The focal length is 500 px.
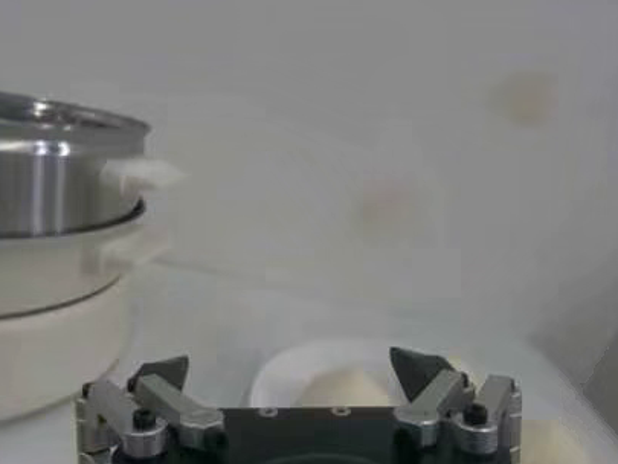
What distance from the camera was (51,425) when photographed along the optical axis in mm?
367

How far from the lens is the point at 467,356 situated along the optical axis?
662mm

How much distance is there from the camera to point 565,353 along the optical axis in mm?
733

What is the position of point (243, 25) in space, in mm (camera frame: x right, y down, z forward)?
(-88, -273, 665)

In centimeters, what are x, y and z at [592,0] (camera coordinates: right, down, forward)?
(34.3, -28.0, 64.2)

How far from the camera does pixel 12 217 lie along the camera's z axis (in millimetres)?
301

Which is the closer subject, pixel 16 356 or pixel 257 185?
pixel 16 356

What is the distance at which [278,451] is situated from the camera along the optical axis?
0.146m

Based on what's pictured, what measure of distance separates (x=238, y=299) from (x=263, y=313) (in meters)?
0.043

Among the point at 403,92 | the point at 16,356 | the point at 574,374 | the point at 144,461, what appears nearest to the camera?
the point at 144,461

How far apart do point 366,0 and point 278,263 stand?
0.361 m

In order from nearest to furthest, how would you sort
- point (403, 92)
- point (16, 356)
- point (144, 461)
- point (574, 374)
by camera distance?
point (144, 461) < point (16, 356) < point (403, 92) < point (574, 374)

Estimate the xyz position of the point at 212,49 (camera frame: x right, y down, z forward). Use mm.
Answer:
(-130, -245, 673)

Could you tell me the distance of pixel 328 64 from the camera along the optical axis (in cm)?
66.3

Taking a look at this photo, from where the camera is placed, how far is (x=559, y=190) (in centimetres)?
68.7

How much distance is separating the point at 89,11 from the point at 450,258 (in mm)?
605

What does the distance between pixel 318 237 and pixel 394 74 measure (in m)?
0.236

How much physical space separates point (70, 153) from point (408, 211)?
47.1 cm

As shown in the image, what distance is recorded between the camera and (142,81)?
68.6cm

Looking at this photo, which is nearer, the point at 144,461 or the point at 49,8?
the point at 144,461

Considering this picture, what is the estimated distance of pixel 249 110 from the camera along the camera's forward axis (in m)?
0.680

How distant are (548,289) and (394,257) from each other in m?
0.216

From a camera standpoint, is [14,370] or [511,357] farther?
[511,357]
